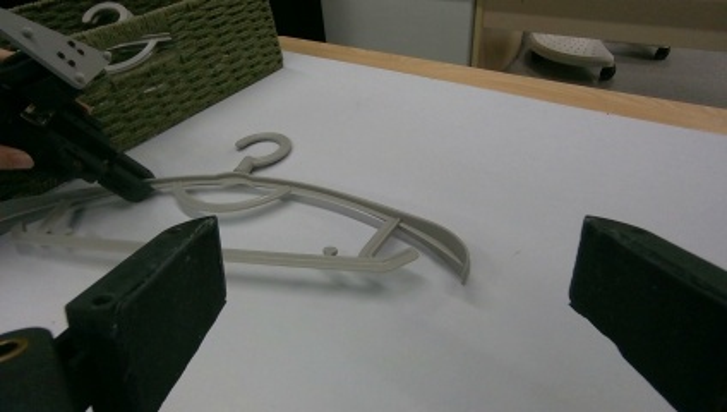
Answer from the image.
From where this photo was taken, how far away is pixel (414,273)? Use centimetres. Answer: About 25.7 cm
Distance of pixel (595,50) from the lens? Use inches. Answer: About 63.7 in
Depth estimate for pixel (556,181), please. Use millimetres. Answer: About 309 mm
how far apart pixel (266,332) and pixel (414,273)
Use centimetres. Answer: About 10.4 cm
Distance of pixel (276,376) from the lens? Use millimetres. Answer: About 214 mm
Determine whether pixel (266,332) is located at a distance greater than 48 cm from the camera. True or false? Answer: False
